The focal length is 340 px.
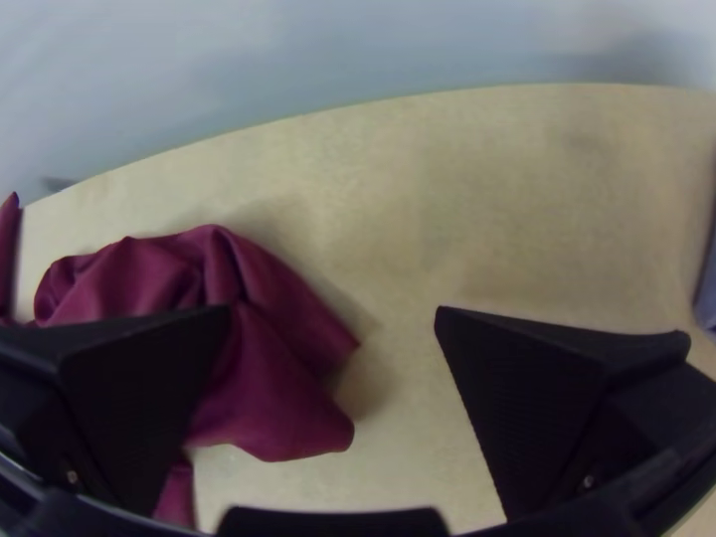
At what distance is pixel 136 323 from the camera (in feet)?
0.20

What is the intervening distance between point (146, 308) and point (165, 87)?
0.15 meters

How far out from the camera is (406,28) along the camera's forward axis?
0.534ft

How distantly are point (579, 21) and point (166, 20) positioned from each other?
0.875ft

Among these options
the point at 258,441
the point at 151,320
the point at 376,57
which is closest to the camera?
the point at 151,320

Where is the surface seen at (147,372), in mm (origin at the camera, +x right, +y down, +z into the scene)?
(-44, 24, 61)

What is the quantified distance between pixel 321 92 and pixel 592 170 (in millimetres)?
172

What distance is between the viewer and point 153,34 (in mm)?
130

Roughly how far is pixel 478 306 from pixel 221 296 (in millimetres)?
103

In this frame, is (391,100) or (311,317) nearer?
(311,317)

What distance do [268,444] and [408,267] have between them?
0.296 feet

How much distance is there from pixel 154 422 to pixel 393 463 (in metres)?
0.10

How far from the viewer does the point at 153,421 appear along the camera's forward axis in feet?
0.20

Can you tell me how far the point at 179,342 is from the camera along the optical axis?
74mm

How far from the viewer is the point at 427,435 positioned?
0.422ft

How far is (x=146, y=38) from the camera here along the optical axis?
0.428ft

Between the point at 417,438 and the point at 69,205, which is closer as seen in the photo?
the point at 417,438

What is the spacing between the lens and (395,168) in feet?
0.50

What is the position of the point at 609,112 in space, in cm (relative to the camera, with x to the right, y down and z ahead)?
(14.8, -8.3, 14.2)

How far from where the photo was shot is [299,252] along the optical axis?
0.15 metres

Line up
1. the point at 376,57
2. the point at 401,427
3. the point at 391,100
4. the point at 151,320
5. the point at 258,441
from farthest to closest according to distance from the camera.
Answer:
the point at 376,57 > the point at 391,100 > the point at 401,427 > the point at 258,441 > the point at 151,320

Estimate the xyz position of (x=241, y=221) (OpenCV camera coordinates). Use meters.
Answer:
(-0.057, -0.022, 0.159)

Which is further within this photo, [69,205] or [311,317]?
[69,205]
